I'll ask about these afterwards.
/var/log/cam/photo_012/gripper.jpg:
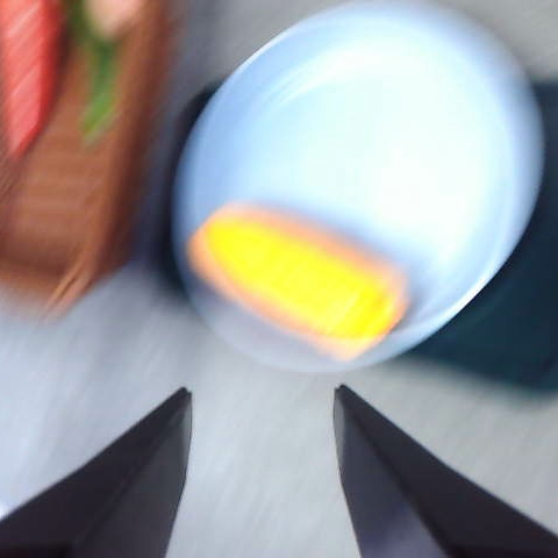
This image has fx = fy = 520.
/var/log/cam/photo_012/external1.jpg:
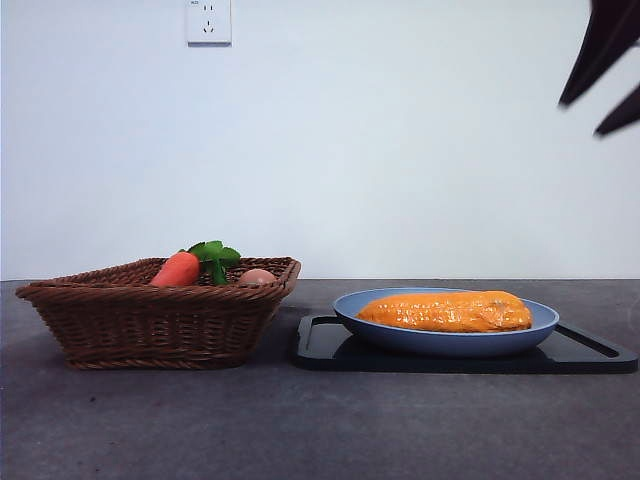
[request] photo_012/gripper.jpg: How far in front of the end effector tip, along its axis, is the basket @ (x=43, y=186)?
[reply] approximately 336 mm
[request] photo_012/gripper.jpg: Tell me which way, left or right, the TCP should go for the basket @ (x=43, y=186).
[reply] left
